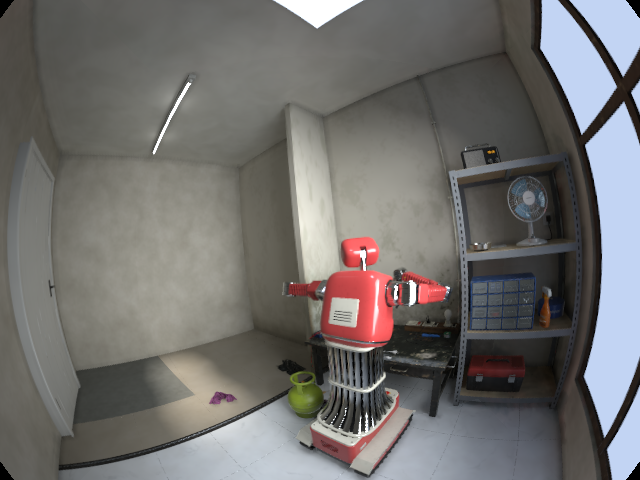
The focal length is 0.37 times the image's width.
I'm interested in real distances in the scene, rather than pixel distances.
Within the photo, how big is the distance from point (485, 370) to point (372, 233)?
4.556 ft

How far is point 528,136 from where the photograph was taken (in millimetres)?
1047

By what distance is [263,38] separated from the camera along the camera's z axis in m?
1.074

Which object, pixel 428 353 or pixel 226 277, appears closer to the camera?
pixel 428 353

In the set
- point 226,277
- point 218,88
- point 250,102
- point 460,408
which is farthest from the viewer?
point 226,277

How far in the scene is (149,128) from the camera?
173.7cm

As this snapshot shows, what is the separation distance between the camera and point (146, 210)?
90.87 inches

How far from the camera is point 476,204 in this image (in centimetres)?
137.6

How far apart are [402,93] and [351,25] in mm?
814

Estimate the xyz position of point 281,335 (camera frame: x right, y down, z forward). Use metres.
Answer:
(-0.504, 1.251, 2.871)

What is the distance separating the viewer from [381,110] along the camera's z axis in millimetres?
1804

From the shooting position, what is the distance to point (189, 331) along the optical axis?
2.564 meters

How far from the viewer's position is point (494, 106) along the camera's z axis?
117.6 cm

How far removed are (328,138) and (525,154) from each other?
70.30 inches

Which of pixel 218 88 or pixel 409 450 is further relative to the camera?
pixel 218 88

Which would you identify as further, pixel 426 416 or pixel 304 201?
pixel 304 201

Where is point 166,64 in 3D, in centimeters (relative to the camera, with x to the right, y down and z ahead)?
(-106.0, -121.2, 104.7)

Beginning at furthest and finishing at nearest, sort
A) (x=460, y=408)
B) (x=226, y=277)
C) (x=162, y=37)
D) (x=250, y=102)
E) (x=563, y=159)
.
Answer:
1. (x=226, y=277)
2. (x=250, y=102)
3. (x=460, y=408)
4. (x=162, y=37)
5. (x=563, y=159)

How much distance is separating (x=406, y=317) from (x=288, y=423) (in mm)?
1221

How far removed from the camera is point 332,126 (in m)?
2.169

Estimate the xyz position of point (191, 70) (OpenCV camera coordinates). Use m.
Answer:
(-0.926, -1.221, 1.199)

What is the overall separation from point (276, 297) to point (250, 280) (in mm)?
619

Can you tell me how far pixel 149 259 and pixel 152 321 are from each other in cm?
75.8
